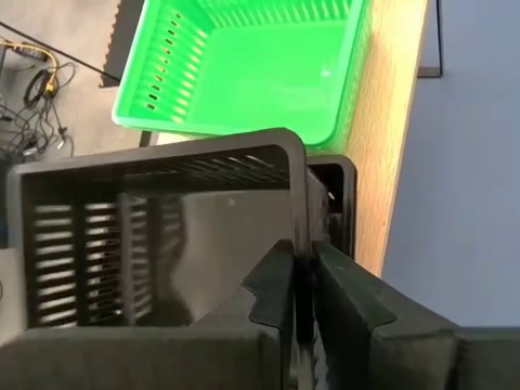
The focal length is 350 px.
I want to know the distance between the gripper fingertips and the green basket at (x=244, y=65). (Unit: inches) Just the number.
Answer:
7.8
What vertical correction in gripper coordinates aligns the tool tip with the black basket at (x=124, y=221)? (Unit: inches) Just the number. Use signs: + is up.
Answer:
-1.0
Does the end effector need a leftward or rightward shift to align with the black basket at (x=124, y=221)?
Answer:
left
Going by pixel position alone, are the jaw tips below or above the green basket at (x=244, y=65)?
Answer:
below
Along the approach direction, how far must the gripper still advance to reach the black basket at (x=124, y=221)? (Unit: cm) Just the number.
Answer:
8.4
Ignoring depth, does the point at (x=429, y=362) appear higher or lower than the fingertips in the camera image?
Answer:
lower
